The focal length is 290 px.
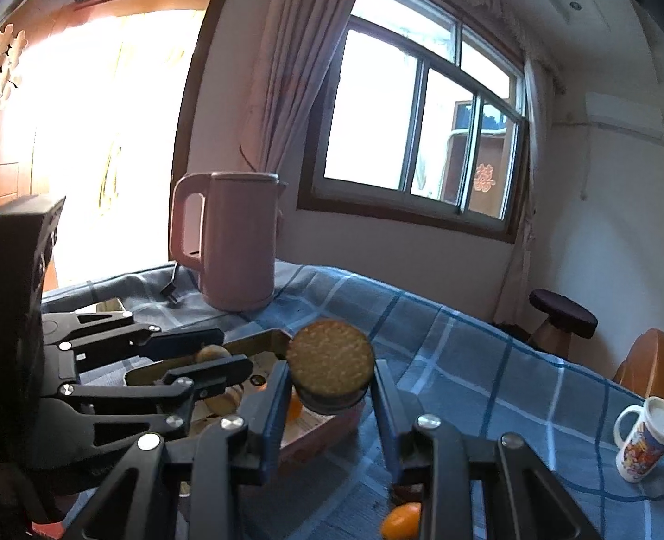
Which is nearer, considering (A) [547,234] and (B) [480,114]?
(B) [480,114]

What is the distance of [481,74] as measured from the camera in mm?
1549

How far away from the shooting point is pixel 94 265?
3.652 feet

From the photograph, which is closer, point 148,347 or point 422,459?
point 422,459

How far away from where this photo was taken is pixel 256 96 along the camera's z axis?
908mm

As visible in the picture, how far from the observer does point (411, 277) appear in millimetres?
1666

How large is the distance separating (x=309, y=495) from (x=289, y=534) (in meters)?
0.04

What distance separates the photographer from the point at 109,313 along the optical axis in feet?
0.48

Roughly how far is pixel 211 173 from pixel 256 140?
661mm

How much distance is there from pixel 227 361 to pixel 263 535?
0.455ft

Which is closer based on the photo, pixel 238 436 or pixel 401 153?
pixel 238 436

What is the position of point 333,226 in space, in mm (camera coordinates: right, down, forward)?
(9, -206, 1339)

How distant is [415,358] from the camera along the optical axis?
380 mm

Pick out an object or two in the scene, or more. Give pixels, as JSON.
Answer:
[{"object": "mug", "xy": [648, 438]}]

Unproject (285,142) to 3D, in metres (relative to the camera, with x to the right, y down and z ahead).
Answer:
(-0.175, -0.489, 0.995)

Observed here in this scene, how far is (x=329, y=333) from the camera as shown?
11.1 cm

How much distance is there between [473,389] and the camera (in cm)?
32.6

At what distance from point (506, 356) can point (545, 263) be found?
2.34 m
